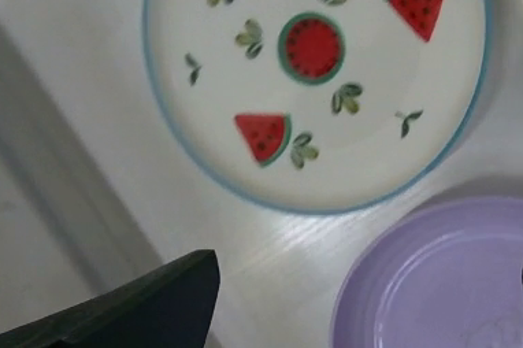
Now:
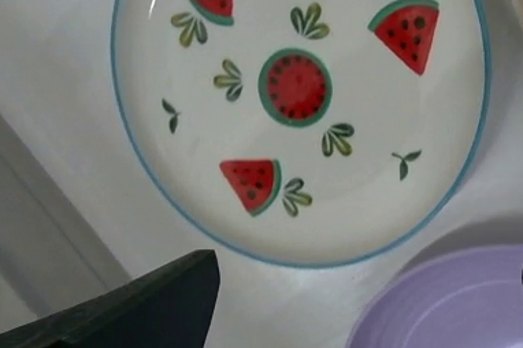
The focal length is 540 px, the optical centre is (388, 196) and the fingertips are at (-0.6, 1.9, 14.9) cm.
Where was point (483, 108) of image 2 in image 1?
[481, 76]
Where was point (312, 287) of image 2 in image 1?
[312, 233]
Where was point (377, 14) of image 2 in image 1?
out of view
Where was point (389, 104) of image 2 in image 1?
[396, 68]
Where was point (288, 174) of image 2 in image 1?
[297, 129]
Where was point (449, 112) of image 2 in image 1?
[449, 77]
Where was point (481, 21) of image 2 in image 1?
out of view
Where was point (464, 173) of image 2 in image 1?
[460, 133]
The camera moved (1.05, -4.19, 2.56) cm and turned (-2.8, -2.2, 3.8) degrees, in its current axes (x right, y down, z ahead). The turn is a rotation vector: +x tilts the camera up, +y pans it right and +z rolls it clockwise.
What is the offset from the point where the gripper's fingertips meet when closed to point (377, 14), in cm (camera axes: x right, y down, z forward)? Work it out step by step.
Match in image 1: out of view, so can't triangulate
Depth by eye: about 26.7 cm
Right of the camera = (x - centre x) * depth / focal length = (377 - 388) * 26.7 / 540 = -0.5 cm
Down from the camera = (y - centre y) * depth / focal length = (14 - 196) * 26.7 / 540 = -9.0 cm
Offset = (right, down, depth) - fingertips = (-0.5, -9.0, 26.7) - (-0.6, 1.9, 14.9) = (0.1, -10.9, 11.8) cm
If I closed now, would that point be between the fingertips? no
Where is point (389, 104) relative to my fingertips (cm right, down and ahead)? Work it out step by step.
Match in image 1: (396, 68)
Lens distortion: small
With the camera's turn undone = (396, 68) rotated by (2.8, 2.2, -3.8) degrees = (407, 39)
Shift in y = 39 - 104 = -65 px
Pixels from centre = 39 - 196 = -157 px
Depth = (focal length * move down - pixels from centre * move ahead) / shift = (540 * (-4.19) - (-157) * 2.56) / (-65) = (-2262.6 - (-401.92)) / (-65) = -1860.68 / (-65) = 28.6 cm
Right of the camera = (x - centre x) * depth / focal length = (389 - 388) * 28.6 / 540 = 0.1 cm
Down from the camera = (y - centre y) * depth / focal length = (104 - 196) * 28.6 / 540 = -4.9 cm
Offset = (right, down, depth) - fingertips = (0.1, -4.9, 28.6) - (-0.6, 1.9, 14.9) = (0.7, -6.8, 13.7) cm
If I closed now, would that point be between the fingertips? no
